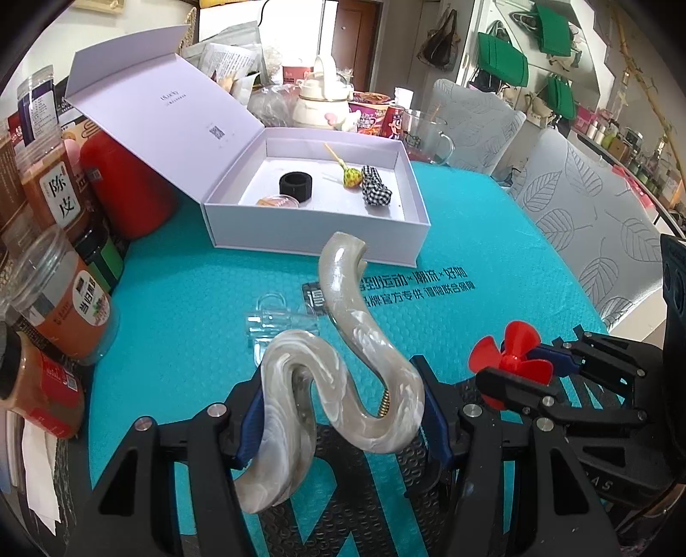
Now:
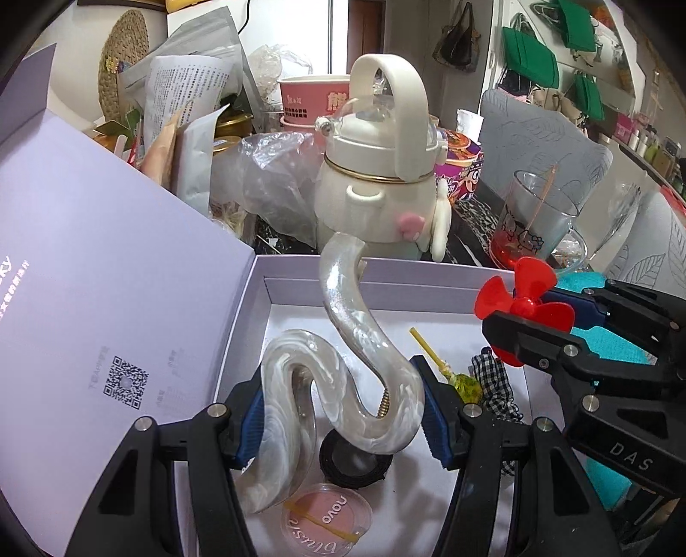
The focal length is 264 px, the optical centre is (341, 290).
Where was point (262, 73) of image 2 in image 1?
[270, 62]
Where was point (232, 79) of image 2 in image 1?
[255, 63]
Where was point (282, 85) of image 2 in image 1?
[284, 68]
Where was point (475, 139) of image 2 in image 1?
[406, 106]
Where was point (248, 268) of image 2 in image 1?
[261, 129]
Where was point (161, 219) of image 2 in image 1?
[232, 104]
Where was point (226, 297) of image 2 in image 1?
[253, 132]
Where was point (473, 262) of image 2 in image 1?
hidden
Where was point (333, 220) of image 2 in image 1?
[299, 117]
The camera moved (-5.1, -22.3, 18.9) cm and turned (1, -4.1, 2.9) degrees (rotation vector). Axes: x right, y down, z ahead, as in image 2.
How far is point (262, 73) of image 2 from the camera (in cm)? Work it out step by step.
Match in image 1: (270, 62)
Lens distortion: too large to triangulate
Depth ≈ 32.1 cm
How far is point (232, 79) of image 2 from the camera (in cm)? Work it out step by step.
Match in image 1: (255, 63)
Lens distortion: too large to triangulate
Depth ≈ 22.7 cm
